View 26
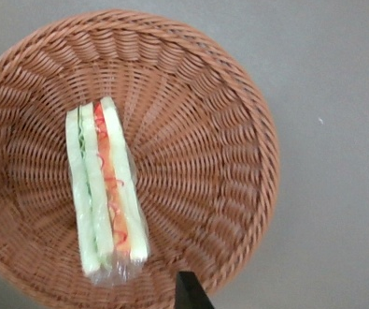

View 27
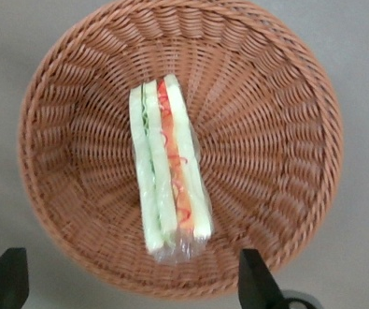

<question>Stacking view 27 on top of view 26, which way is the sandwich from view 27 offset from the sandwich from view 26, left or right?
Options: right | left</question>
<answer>right</answer>
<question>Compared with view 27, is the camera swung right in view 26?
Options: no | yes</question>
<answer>yes</answer>
